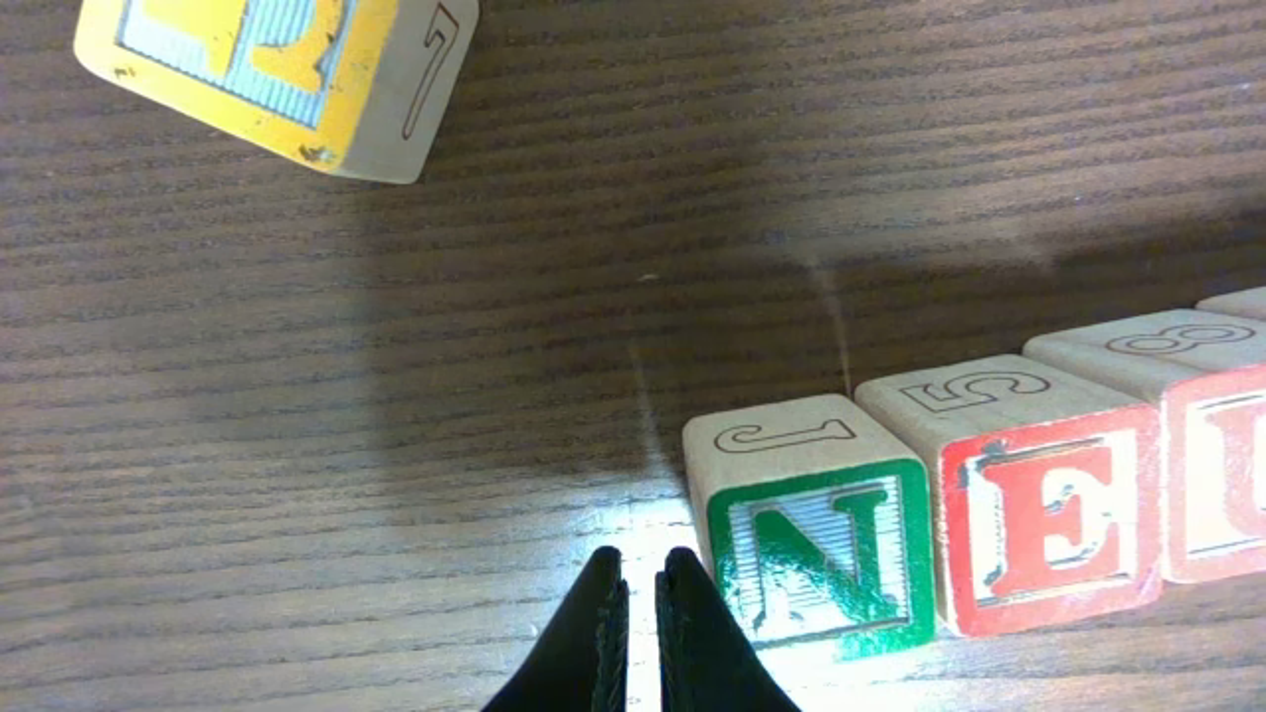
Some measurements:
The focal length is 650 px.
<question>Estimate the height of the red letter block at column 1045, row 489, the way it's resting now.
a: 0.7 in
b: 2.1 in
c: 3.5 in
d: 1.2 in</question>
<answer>d: 1.2 in</answer>
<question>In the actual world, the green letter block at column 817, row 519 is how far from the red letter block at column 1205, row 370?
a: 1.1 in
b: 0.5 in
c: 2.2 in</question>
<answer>c: 2.2 in</answer>
